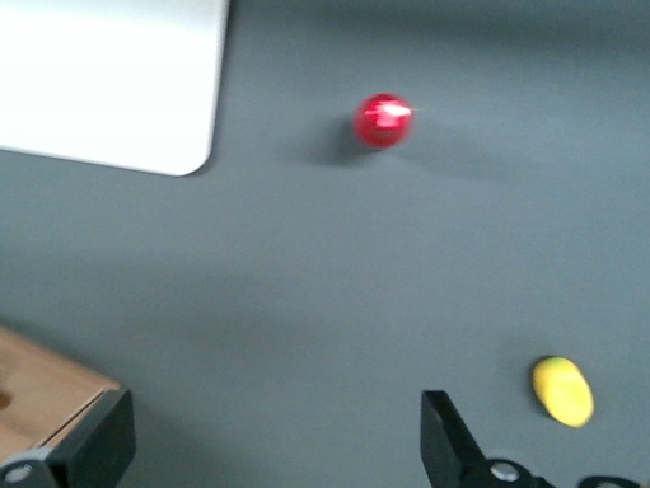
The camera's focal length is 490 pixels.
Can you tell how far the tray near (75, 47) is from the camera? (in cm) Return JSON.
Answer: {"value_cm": 58}
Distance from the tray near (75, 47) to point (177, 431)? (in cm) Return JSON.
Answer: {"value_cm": 51}
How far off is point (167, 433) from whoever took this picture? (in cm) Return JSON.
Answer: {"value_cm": 66}
